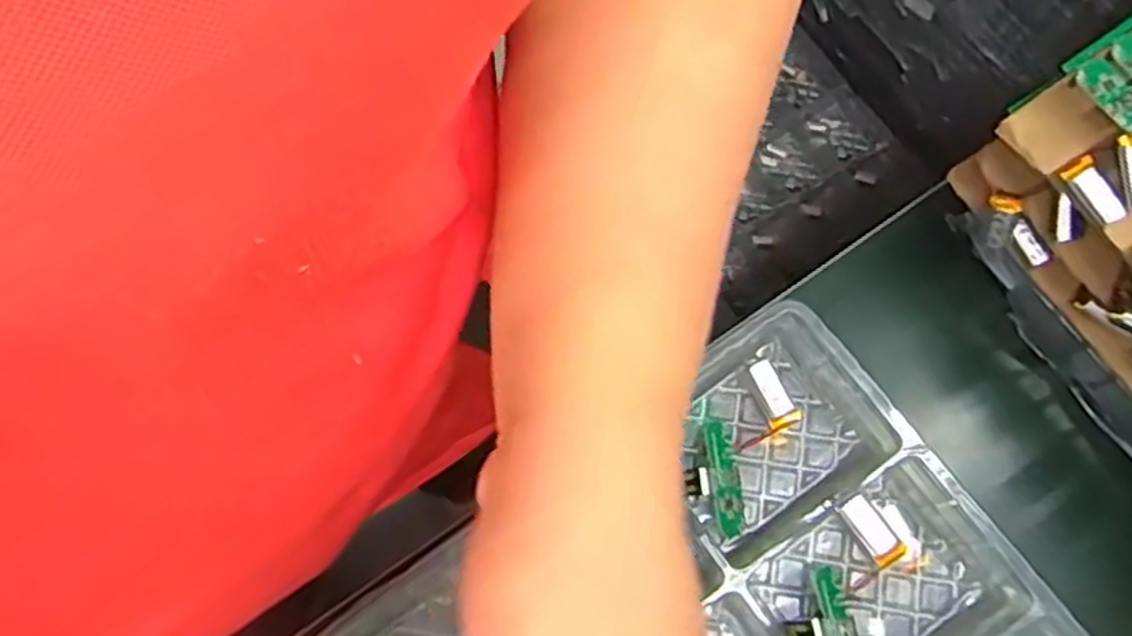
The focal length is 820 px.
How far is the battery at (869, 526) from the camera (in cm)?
34.7
